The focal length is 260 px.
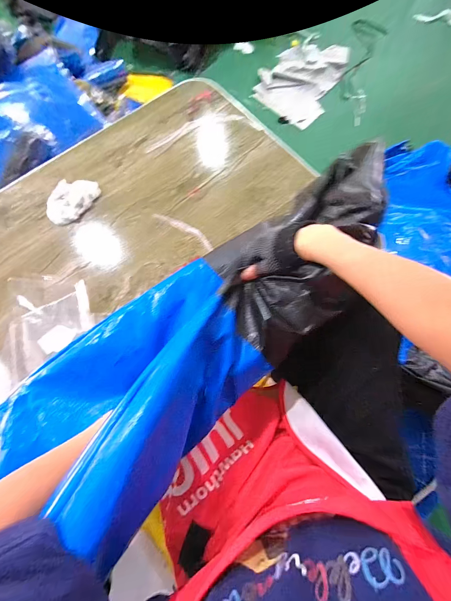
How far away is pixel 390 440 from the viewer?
40.0cm

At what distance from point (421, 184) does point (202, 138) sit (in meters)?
0.907

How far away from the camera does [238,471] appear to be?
0.425 metres

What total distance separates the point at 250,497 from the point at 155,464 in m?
0.194

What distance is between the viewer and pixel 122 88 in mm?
1037

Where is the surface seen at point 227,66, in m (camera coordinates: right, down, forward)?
(0.008, -1.103, 1.238)

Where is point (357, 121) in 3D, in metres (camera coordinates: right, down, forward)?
(0.576, -0.781, 1.146)

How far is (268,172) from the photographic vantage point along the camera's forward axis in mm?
540

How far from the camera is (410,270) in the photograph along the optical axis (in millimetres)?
273

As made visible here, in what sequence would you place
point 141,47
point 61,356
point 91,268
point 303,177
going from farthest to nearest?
point 141,47
point 303,177
point 91,268
point 61,356

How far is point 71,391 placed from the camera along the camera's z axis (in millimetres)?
394

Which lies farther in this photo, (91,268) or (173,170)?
(173,170)

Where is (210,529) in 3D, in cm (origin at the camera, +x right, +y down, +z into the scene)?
(-2.2, 33.2, 38.1)

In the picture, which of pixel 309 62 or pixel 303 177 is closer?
pixel 303 177

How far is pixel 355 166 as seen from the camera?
396mm

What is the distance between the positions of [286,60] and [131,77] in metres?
0.742

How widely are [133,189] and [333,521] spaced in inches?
23.14

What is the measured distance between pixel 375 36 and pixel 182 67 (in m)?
0.986

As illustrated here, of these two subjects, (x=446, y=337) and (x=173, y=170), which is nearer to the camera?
(x=446, y=337)

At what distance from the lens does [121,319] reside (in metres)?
0.422

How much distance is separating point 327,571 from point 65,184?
664mm

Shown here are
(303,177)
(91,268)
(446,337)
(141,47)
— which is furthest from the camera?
(141,47)

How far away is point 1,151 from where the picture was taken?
613 mm
